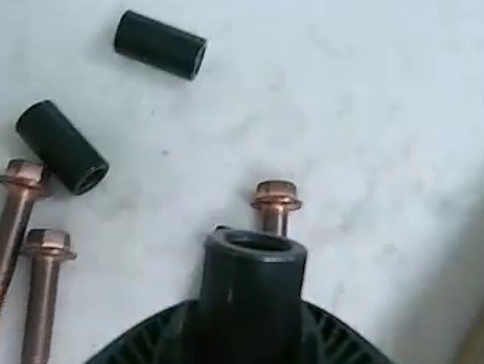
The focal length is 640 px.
- Looking at this photo, is the copper bolt located at (x=277, y=208) or the black sleeve located at (x=247, y=339) farther from where the picture was taken? Tell me briefly.
- The copper bolt.
- Of point (x=231, y=17) and point (x=99, y=337), which is a longer way from the camera? Tell me briefly.
- I think point (x=231, y=17).
- Work out how far point (x=342, y=132) is from the camera's viewpoint. Tell me briefly.
- 26.7 cm, roughly.
- Can you estimate how far point (x=262, y=114) is from the black sleeve located at (x=247, y=339)? Tell me briefly.
- It comes to 16.1 cm.
- So is point (x=268, y=323) further from the camera than 23 cm, would you say? Write 1 for yes and 0 for no.
- 0
- Give me the depth of point (x=17, y=136). Tell me briefly.
- Point (x=17, y=136) sits about 25.6 cm away.
- How much distance separates the camera from point (x=262, y=114)? Tell me briefly.
- Somewhere near 26.6 cm.
- I want to know how far point (x=420, y=222) is from the camera. Tell me briefly.
- Approximately 25.9 cm.
